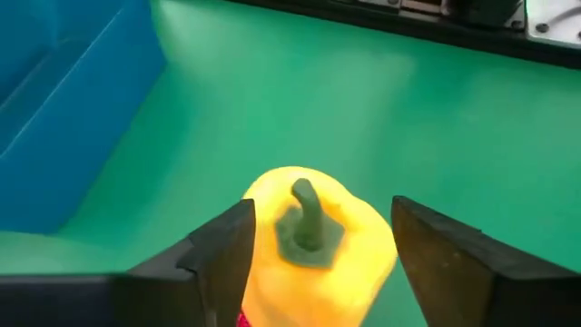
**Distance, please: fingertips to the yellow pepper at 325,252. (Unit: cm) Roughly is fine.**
Roughly 2 centimetres.

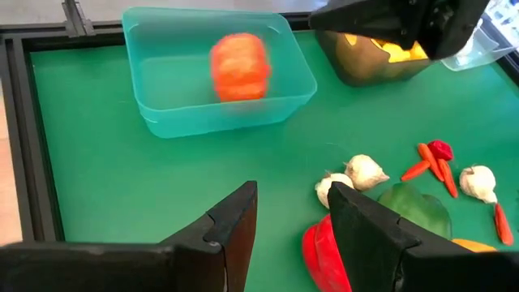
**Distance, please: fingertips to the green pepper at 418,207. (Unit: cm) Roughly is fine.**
Roughly 22 centimetres.

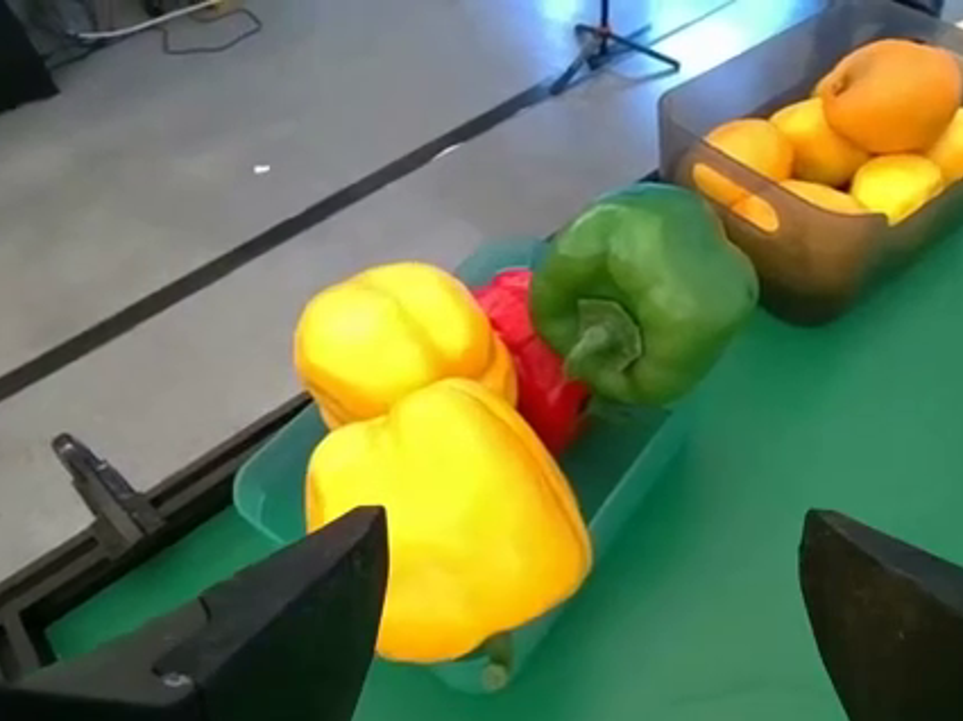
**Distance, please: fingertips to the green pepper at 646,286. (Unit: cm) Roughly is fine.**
Roughly 15 centimetres.

